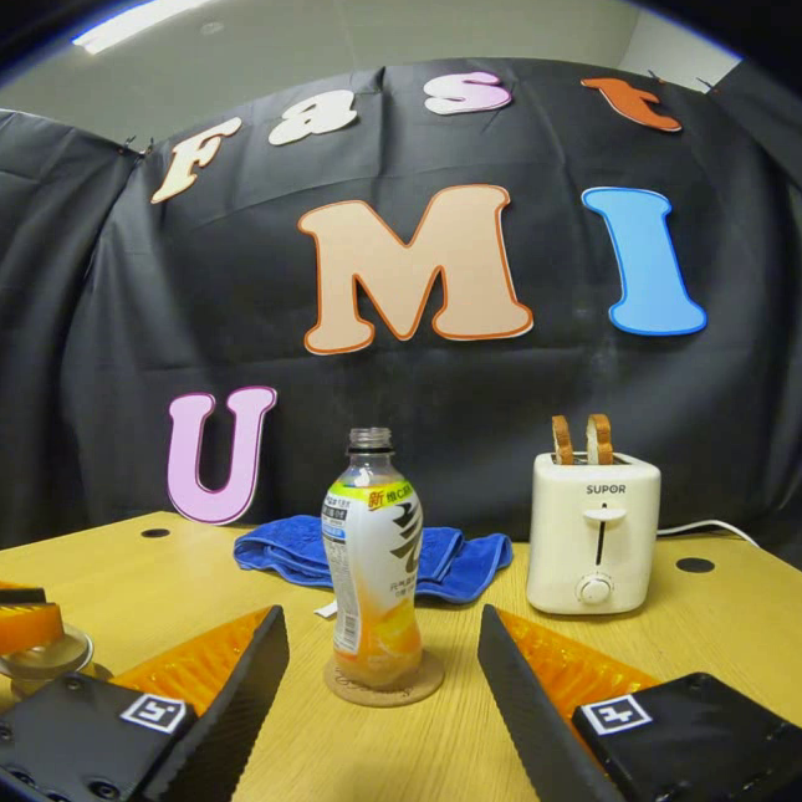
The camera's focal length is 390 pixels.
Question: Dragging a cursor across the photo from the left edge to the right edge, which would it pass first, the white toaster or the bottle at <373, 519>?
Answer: the bottle

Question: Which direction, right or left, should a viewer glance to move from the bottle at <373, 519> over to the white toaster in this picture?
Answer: right

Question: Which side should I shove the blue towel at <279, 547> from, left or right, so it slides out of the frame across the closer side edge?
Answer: right

